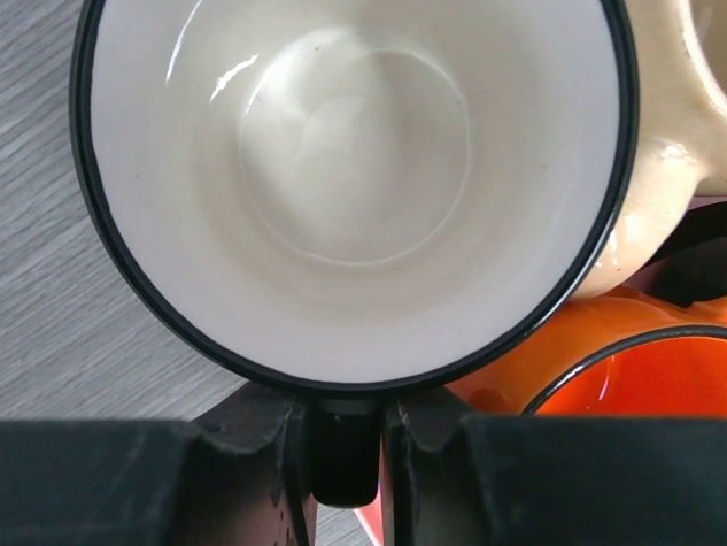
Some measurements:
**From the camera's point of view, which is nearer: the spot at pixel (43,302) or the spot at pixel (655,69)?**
the spot at pixel (655,69)

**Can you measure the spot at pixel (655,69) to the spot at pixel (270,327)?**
91 millimeters

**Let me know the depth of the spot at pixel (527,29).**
96 millimeters

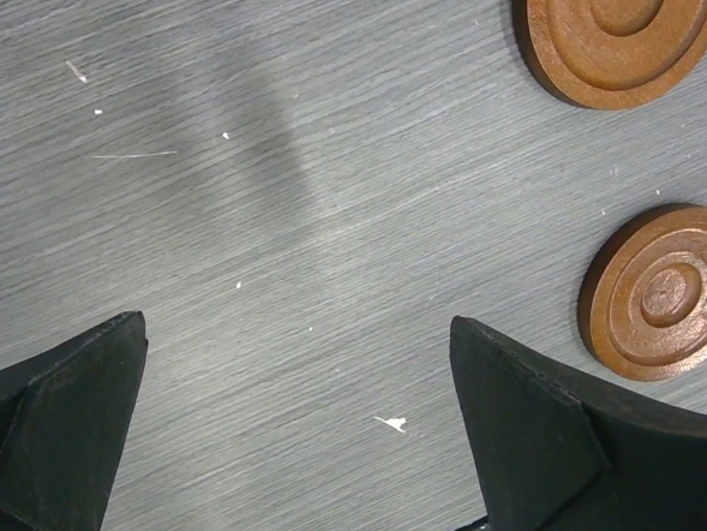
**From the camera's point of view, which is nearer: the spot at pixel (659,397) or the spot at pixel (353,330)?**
the spot at pixel (353,330)

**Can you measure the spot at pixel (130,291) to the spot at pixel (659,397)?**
338 millimeters

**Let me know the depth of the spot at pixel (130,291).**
243 millimeters

